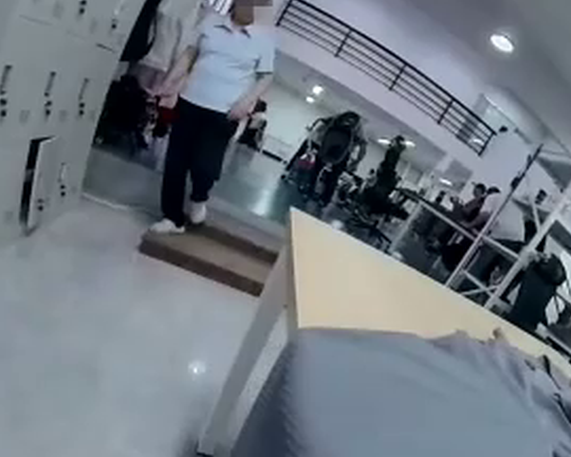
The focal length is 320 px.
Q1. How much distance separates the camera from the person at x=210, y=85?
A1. about 1.86 m

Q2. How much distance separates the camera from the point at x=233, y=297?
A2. about 1.77 m

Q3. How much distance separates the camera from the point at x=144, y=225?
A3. about 2.21 m

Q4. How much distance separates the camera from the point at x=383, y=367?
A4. about 0.21 m

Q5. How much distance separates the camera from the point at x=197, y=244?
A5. about 2.02 m

